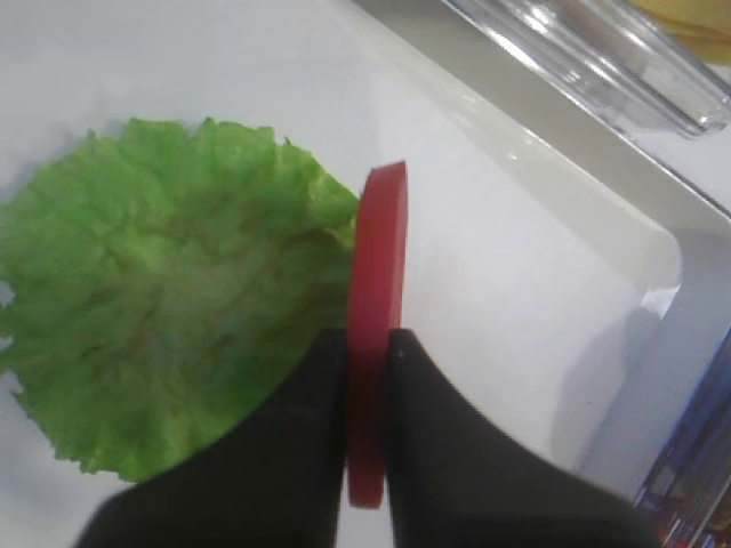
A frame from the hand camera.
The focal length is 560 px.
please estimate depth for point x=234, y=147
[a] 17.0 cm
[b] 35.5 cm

[a]

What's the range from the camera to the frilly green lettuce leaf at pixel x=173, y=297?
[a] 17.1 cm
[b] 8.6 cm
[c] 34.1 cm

[a]

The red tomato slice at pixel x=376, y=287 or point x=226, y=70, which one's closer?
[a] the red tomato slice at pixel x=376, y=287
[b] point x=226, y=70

[a]

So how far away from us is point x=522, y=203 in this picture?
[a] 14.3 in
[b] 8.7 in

[b]

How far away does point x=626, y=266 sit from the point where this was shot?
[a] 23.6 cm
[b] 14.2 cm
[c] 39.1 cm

[a]

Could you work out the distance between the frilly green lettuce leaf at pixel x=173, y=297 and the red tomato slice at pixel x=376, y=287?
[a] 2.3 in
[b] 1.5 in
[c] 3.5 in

[c]

